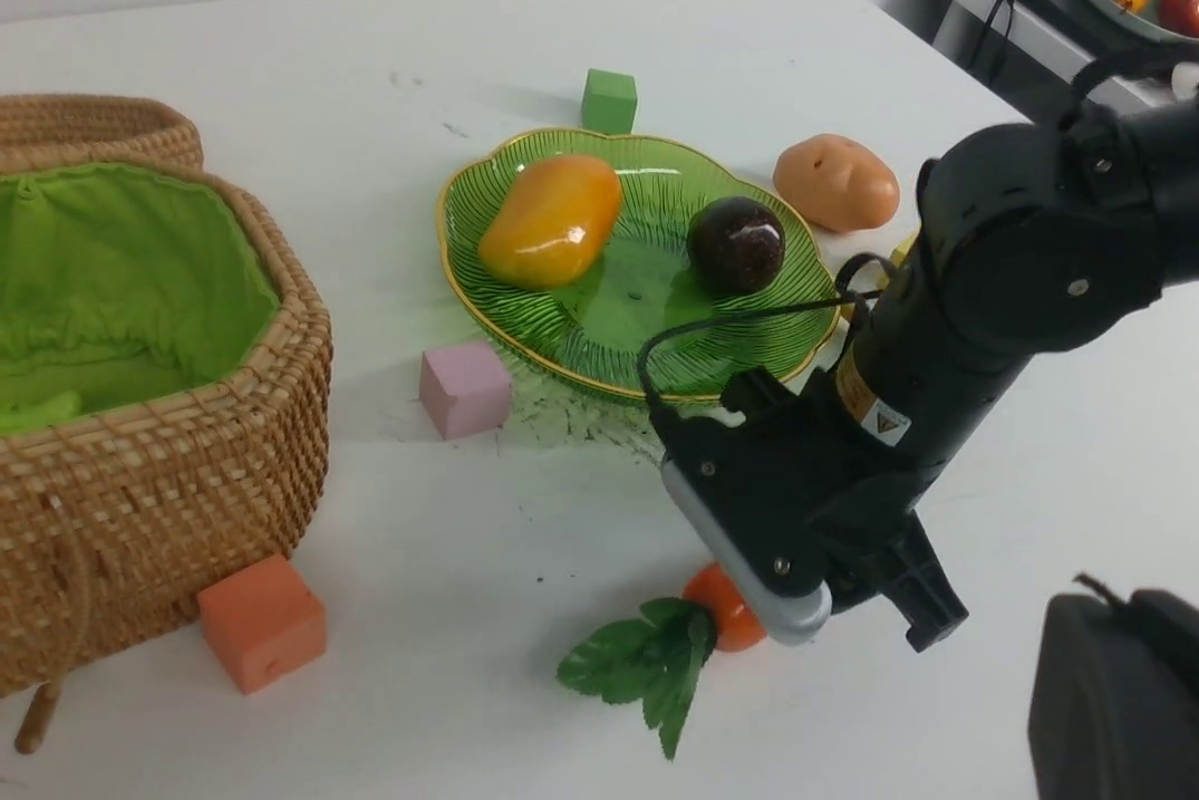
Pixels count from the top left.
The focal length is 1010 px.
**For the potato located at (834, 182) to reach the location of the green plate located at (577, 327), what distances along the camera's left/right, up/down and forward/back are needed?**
164 millimeters left, 111 millimeters down, 117 millimeters back

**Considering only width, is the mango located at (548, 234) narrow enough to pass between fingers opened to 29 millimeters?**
no

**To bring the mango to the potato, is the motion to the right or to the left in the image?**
right

